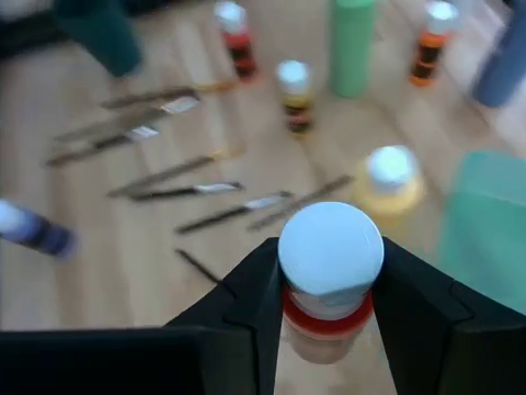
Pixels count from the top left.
Given the small red bottle seen at (231, 18) and the white cap seen at (331, 245), the farther one from the lens is the small red bottle.
